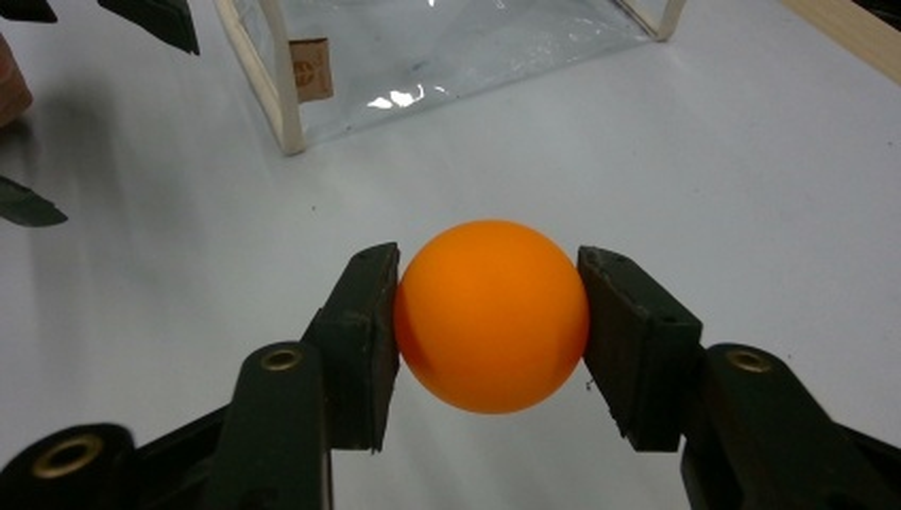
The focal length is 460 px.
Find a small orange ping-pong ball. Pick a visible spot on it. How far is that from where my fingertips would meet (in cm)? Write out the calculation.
Where the fingertips would meet: at (486, 281), depth ≈ 11.2 cm
Small orange ping-pong ball: at (489, 302), depth ≈ 7.9 cm
Forward = object depth − fingertip depth = 7.9 − 11.2 = -3.3 cm
Right of the fingertips ≈ -0.2 cm
Down from the fingertips ≈ 0.2 cm
Distance = √(forward² + right² + down²) = √((-3.3)² + (-0.2)² + 0.2²) = 3.3 cm
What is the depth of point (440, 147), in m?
0.24
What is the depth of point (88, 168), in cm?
22.5
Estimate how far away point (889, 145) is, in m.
0.25
